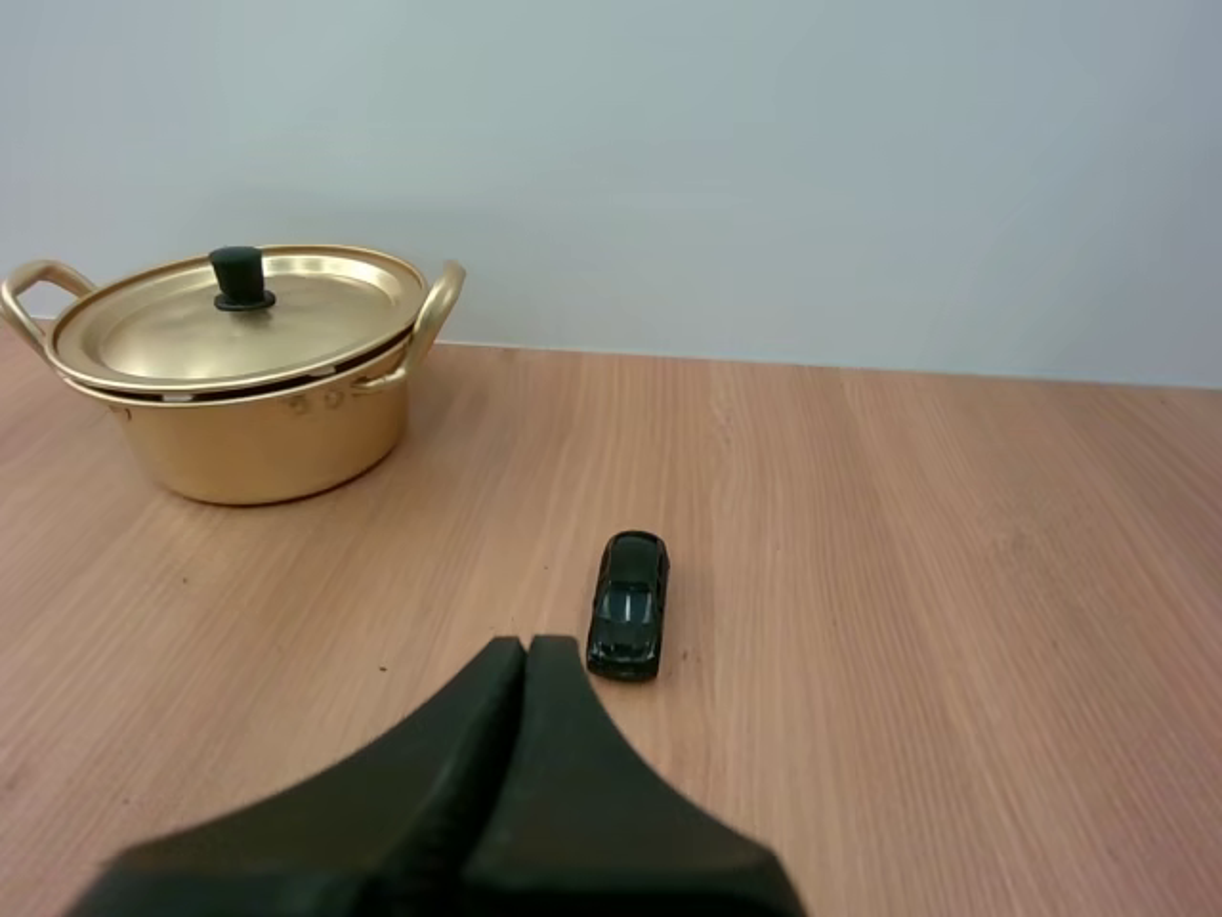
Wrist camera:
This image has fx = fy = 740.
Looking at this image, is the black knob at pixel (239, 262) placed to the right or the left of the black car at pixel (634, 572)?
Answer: left
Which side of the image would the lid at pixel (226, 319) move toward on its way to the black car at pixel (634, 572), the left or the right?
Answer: right
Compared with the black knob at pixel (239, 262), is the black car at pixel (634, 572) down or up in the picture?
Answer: down
